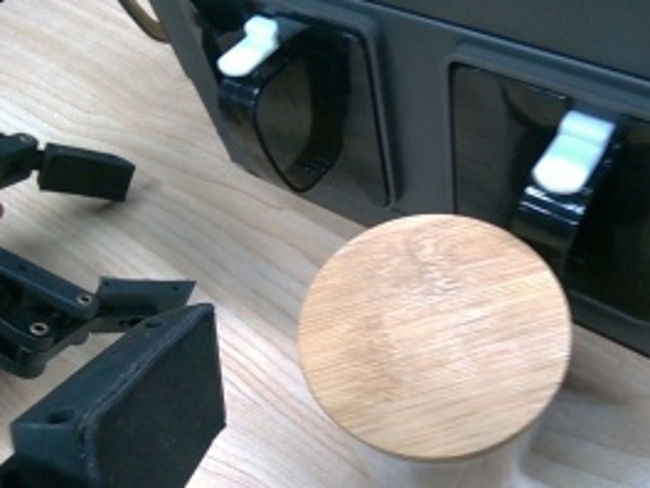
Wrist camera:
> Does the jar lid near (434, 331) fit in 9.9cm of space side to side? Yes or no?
yes
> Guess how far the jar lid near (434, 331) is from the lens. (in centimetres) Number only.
13.3
